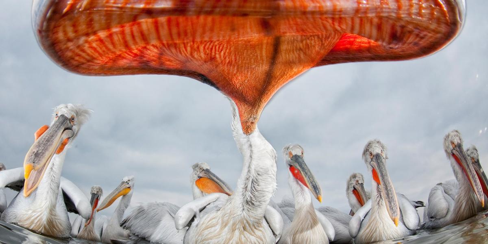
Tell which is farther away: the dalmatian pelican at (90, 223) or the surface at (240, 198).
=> The dalmatian pelican at (90, 223).
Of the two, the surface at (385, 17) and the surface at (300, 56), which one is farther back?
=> The surface at (300, 56).
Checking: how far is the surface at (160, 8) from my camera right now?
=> Around 1.73m.
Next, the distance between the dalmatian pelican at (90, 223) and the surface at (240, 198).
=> Around 2.12m.
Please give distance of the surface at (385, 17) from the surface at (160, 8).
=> Around 1.06m.
